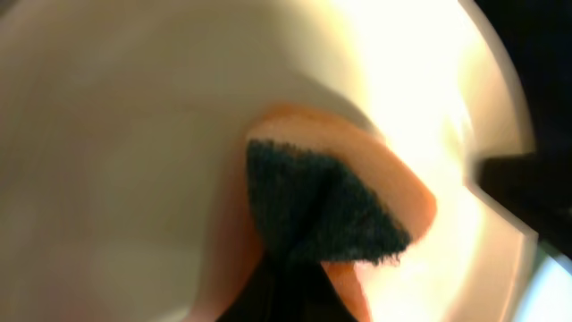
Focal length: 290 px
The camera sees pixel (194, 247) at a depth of 9.9 cm.
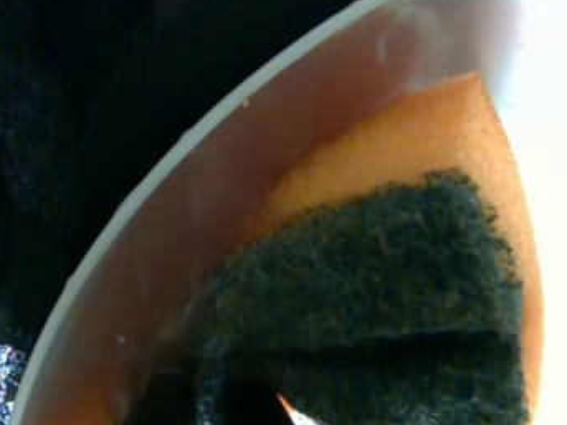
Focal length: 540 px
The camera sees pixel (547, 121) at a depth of 10.9 cm.
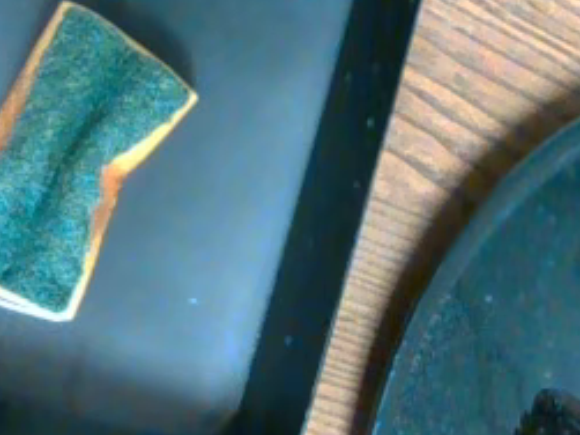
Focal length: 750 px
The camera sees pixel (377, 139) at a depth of 26.0 cm.
